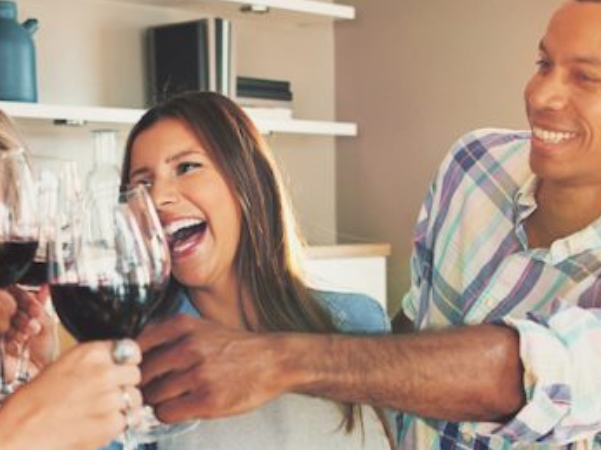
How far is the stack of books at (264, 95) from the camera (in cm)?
425.8
